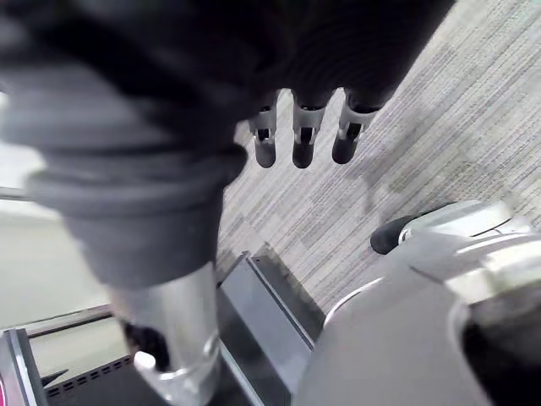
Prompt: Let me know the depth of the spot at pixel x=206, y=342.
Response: ~87 millimeters

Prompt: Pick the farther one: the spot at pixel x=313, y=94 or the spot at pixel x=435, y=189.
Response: the spot at pixel x=435, y=189

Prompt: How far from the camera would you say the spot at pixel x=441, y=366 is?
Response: ~81 millimeters

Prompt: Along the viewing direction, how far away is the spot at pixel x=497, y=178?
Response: ~474 millimeters

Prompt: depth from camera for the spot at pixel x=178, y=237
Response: ~64 millimeters

